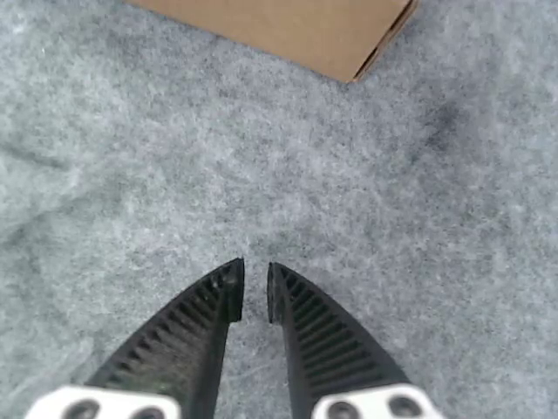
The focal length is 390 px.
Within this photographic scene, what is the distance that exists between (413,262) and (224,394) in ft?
0.274

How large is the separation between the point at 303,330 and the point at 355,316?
0.165 ft

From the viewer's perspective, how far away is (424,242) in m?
0.150

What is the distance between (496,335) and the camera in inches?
5.93

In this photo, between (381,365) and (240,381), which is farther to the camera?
(240,381)

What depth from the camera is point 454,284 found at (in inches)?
5.93

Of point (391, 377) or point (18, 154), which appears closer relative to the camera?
point (391, 377)

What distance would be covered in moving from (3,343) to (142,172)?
7.1cm

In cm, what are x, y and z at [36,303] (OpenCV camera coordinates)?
(-8.3, 3.1, 13.1)

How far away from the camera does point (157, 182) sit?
0.457ft

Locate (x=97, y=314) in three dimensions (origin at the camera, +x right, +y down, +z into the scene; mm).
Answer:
(-64, 35, 132)

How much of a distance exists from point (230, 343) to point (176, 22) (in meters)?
0.118

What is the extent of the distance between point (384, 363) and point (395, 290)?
0.063 metres

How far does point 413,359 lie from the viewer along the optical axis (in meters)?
0.146

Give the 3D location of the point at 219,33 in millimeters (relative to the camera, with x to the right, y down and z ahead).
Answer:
(-25, -65, 146)

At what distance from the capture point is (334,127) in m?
0.150

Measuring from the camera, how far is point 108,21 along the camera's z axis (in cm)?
14.3

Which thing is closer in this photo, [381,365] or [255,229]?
[381,365]

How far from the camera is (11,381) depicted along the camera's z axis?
0.127m

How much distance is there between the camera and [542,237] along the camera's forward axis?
0.155 metres

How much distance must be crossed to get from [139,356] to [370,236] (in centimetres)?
9.1
